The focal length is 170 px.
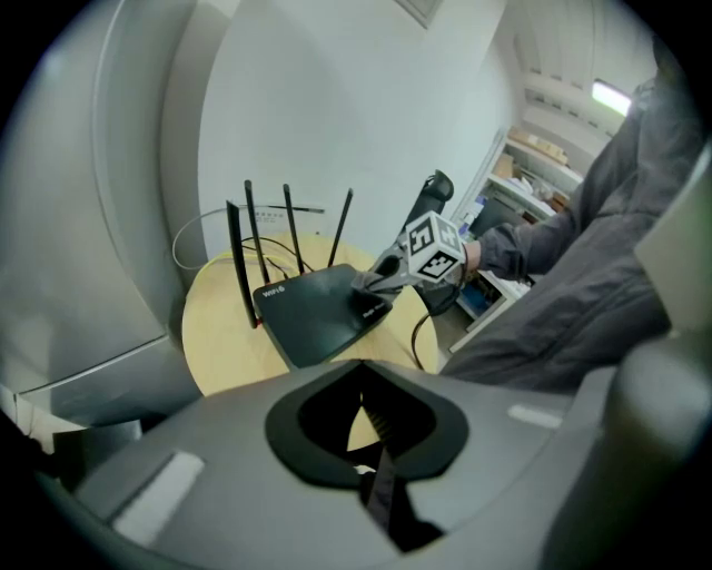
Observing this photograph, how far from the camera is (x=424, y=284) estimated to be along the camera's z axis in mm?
292

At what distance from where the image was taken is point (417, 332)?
0.399 metres

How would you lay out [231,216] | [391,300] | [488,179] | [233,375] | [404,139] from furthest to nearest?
[488,179]
[404,139]
[391,300]
[233,375]
[231,216]

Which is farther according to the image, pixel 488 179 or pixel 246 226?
pixel 488 179

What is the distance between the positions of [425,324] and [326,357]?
30.3 cm

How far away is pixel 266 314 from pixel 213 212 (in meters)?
0.395

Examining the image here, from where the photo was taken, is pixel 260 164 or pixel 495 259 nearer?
pixel 495 259

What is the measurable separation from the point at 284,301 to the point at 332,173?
18.35 inches

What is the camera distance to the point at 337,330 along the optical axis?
28.0cm

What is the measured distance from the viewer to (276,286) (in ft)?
0.992

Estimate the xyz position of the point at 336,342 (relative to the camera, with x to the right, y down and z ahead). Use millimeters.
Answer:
(-35, 96, 262)

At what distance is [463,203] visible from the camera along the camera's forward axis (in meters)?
1.607

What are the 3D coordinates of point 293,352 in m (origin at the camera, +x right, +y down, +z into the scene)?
(-0.094, 0.100, 0.224)

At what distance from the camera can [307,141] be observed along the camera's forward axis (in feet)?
1.303

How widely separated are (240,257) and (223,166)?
1.244 feet

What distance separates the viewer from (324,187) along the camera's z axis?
530 mm

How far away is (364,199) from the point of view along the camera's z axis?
0.658 metres

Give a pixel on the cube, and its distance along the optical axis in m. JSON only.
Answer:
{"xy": [432, 249], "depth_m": 0.224}
